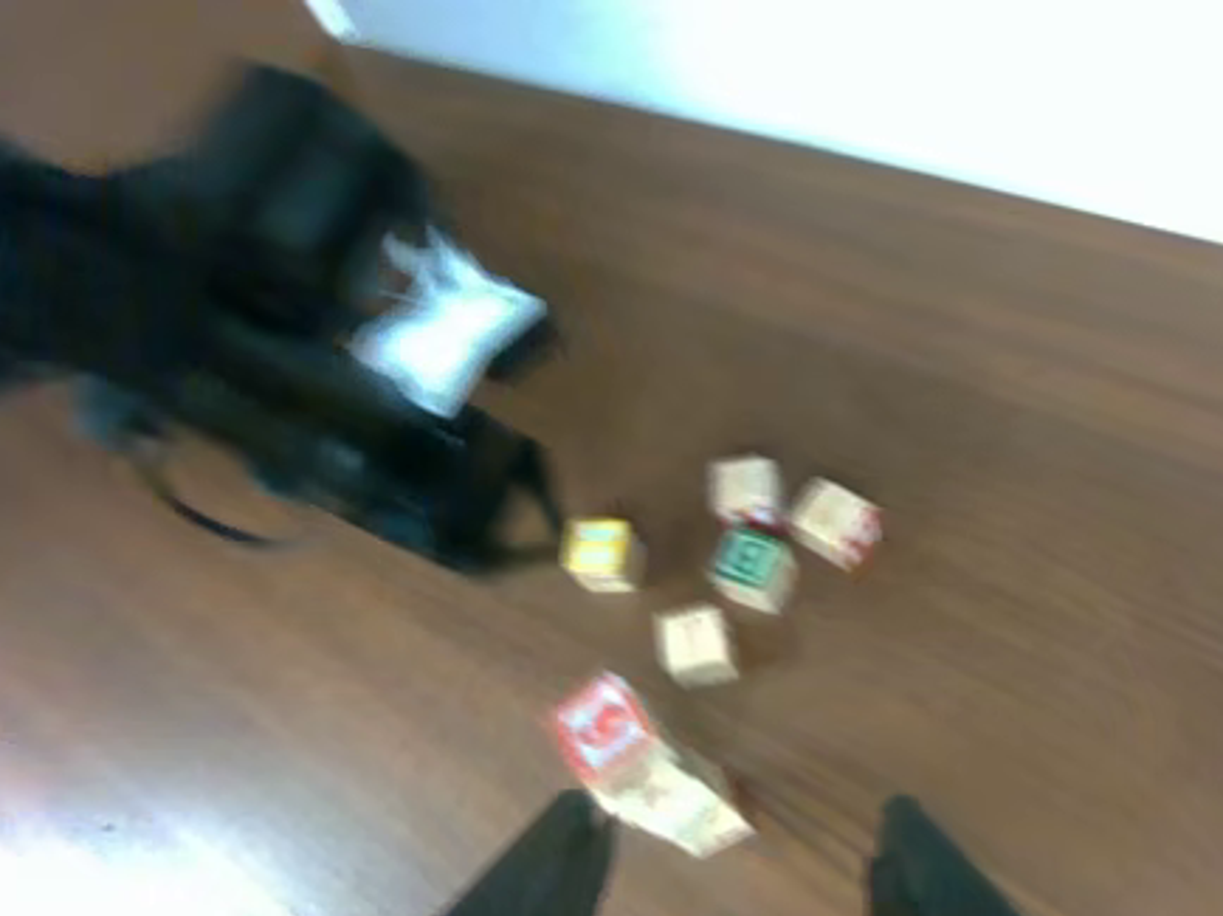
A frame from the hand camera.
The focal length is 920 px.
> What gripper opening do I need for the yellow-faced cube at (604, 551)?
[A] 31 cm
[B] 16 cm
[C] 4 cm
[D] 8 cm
C
